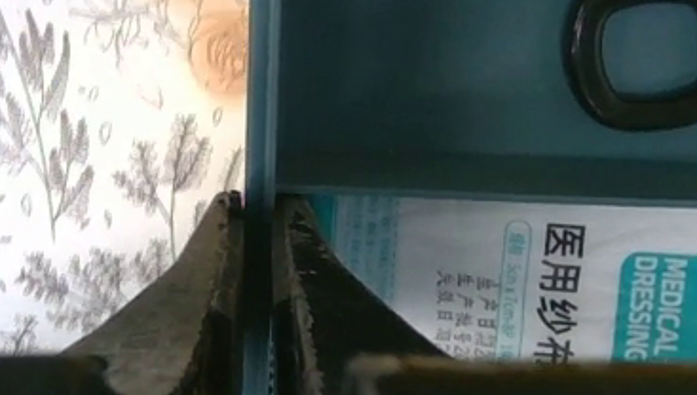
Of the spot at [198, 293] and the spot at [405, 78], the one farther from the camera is the spot at [405, 78].
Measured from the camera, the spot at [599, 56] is 158 mm away.
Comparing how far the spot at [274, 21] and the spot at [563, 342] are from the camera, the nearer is the spot at [274, 21].
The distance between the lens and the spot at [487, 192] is 149 mm.
